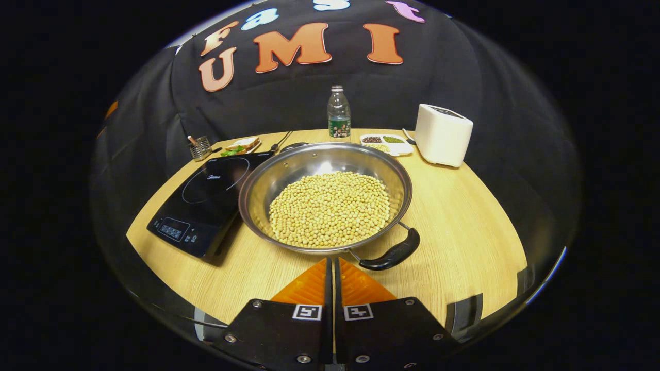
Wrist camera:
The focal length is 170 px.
- What's the camera's distance to the spot at pixel (395, 227)? [inches]
- 9.2 inches, roughly.
- Please compare the spot at pixel (268, 147) and the spot at pixel (467, 171) and say which is nearer to the camera.
- That would be the spot at pixel (467, 171).
- Tell me if the spot at pixel (223, 149) is beyond 11 inches from the camera. Answer yes or no.
- Yes.
- Give me the direct distance from the spot at pixel (314, 214) to the spot at pixel (223, 149). [inches]
- Just about 25.8 inches.
